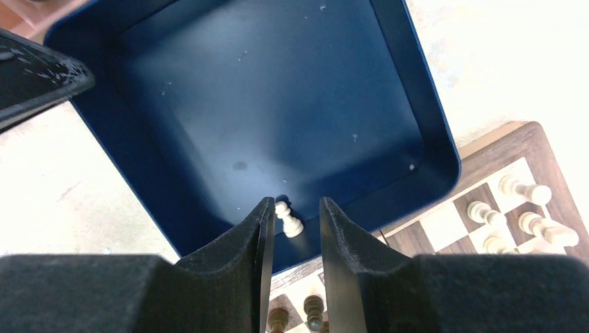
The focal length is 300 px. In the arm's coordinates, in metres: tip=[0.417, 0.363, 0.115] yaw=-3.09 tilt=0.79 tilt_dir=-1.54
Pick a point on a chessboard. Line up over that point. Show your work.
Chessboard: at (510, 154)
Going straight down, the gripper lands at: (295, 177)
Gap right in the picture: about 0.161 m
Gap up in the picture: about 0.019 m
Picture right, in the arm's axes = (cos(yaw), sin(yaw)) = (cos(-3.09), sin(-3.09)) = (-0.999, -0.052)
Picture up, in the arm's axes = (-sin(yaw), cos(yaw)) = (0.052, -0.999)
Move = gap right * picture right + gap up * picture up = 0.161 * (-0.999, -0.052) + 0.019 * (0.052, -0.999) = (-0.160, -0.027) m
New position = tip + move = (0.417, 0.363) + (-0.160, -0.027) = (0.257, 0.336) m
Distance to move = sqrt((-0.160)^2 + (-0.027)^2) = 0.162 m
Lined up before moving (within 0.02 m)? 0.162 >= 0.02, so no
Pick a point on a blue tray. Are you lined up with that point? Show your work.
Blue tray: at (262, 98)
Going straight down, the gripper lands at: (295, 177)
Gap right in the picture: about -0.026 m
Gap up in the picture: about 0.061 m
Picture right, in the arm's axes = (cos(yaw), sin(yaw)) = (cos(-3.09), sin(-3.09)) = (-0.999, -0.052)
Picture up, in the arm's axes = (-sin(yaw), cos(yaw)) = (0.052, -0.999)
Move = gap right * picture right + gap up * picture up = -0.026 * (-0.999, -0.052) + 0.061 * (0.052, -0.999) = (0.029, -0.060) m
New position = tip + move = (0.417, 0.363) + (0.029, -0.060) = (0.446, 0.303) m
Distance to move = sqrt(0.029^2 + (-0.060)^2) = 0.067 m
Lined up (within 0.02 m)? 0.067 >= 0.02, so no
